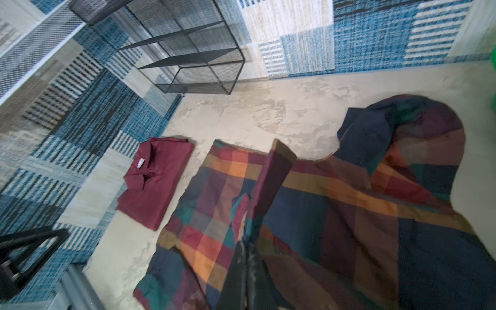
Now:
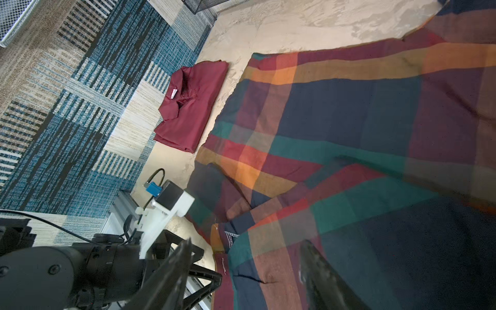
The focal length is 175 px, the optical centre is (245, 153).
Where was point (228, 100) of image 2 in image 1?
[191, 182]
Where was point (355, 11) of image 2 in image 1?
[289, 125]
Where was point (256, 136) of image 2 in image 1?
[213, 225]
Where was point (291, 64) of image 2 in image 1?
[243, 161]
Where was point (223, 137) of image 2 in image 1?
[184, 222]
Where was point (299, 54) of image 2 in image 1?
[249, 154]
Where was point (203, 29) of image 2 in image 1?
[174, 97]
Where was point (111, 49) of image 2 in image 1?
[79, 125]
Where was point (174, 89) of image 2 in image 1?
[142, 158]
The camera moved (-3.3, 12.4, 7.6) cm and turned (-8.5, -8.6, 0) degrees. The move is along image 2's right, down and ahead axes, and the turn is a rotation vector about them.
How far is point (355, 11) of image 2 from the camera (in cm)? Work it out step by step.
Match in image 1: (289, 125)
Lens distortion: small, but non-square pixels can throw off triangulation
Depth ≈ 33.2 cm
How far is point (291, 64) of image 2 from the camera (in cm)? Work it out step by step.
Match in image 1: (243, 161)
Lens distortion: small, but non-square pixels can throw off triangulation
Depth ≈ 35.9 cm
